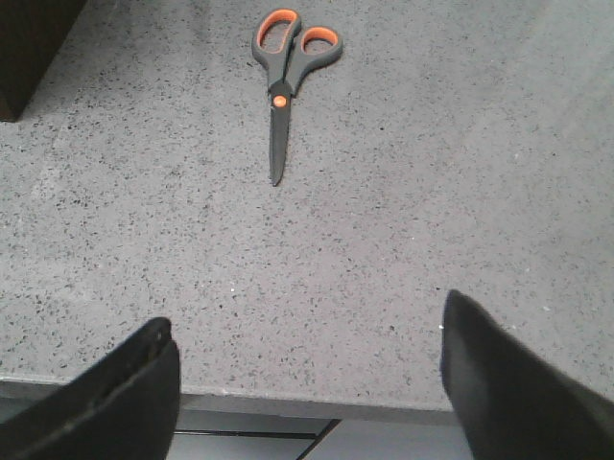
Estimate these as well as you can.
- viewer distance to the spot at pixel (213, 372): 0.258 metres
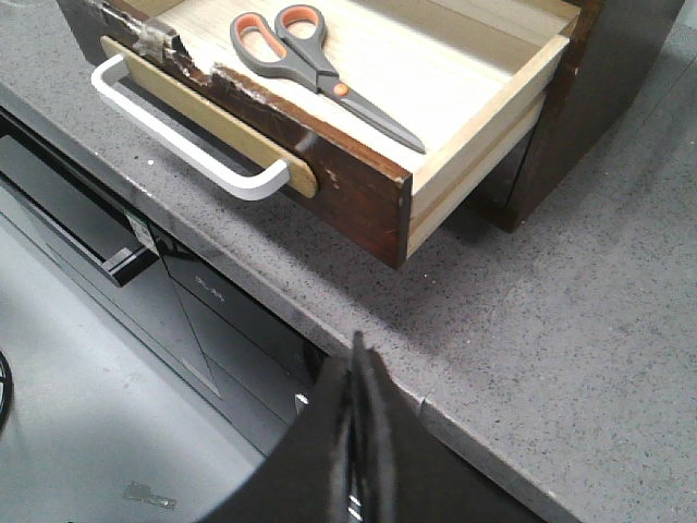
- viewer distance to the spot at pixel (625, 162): 0.522 metres
